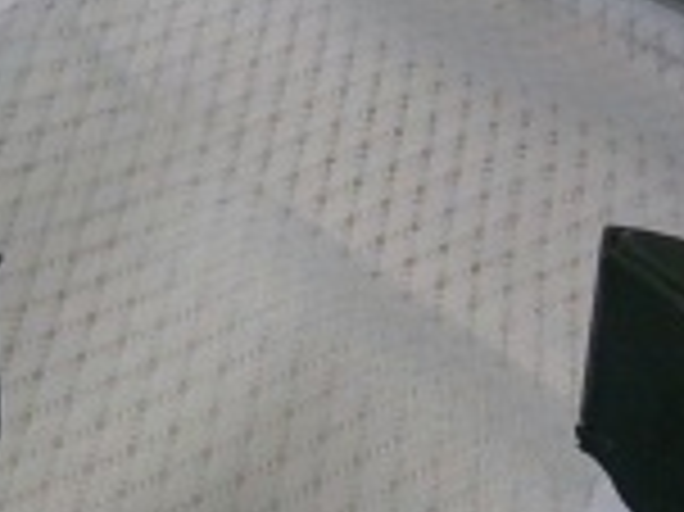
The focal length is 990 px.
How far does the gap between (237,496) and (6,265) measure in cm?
5.9

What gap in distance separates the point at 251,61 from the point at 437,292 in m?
0.065

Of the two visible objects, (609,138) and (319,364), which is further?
(609,138)

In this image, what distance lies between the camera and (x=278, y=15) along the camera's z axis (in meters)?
0.219

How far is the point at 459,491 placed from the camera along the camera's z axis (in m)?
0.164

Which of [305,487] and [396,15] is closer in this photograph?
[305,487]

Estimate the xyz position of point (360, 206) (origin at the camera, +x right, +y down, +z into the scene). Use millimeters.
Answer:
(3, -10, 194)

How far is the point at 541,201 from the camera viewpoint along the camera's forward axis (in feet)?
0.666

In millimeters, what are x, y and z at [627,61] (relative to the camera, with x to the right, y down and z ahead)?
(65, -45, 235)

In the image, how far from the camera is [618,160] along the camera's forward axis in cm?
21.3

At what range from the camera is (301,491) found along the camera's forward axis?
0.525 feet

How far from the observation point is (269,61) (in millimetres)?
211

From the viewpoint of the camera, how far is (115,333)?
6.67 inches

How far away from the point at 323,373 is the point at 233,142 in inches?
2.10

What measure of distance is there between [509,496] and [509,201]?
0.203 feet

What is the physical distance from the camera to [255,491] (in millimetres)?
159

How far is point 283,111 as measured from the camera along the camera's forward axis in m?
0.204

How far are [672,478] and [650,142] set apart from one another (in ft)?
0.458

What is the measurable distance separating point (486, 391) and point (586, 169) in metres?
0.059

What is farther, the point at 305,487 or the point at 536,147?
the point at 536,147

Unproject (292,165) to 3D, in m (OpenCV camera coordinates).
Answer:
(-0.010, -0.018, 0.197)
